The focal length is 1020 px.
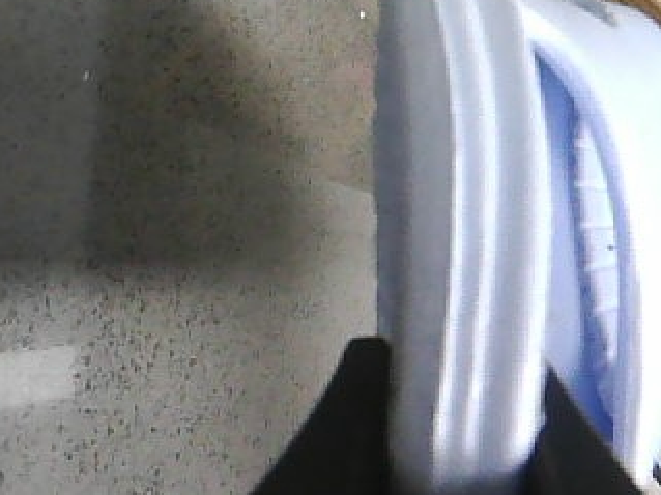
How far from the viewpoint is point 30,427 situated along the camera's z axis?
292 millimetres

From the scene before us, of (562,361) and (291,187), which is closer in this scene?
(562,361)

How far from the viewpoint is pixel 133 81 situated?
1.102ft

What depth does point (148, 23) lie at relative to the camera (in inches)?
13.51

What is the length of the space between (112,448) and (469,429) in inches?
10.30

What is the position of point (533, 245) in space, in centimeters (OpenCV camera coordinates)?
(1.9, 0.0, 9.4)

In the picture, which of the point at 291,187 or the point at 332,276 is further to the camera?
the point at 332,276

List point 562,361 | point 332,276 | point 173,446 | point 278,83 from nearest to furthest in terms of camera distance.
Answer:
1. point 562,361
2. point 173,446
3. point 278,83
4. point 332,276

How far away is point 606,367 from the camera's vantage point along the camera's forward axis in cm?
15.4

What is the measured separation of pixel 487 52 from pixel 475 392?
34 millimetres

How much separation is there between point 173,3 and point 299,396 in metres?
0.225

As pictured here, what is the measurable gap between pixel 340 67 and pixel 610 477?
49.4cm

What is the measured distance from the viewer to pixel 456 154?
95 mm

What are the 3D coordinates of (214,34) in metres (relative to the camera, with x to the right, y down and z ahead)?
(-0.045, -0.083, 0.396)

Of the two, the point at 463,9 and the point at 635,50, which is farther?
the point at 635,50

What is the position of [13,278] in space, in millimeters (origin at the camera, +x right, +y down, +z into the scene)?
(-81, 7, 280)

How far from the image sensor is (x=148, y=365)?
0.356 metres

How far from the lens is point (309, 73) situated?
0.513 metres

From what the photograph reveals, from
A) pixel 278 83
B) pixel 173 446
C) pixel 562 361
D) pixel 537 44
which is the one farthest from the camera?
pixel 278 83

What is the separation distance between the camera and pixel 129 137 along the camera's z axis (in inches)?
13.19

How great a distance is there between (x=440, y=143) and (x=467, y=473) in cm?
3.0

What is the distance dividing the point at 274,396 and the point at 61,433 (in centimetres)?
18.1

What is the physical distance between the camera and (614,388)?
15.1cm
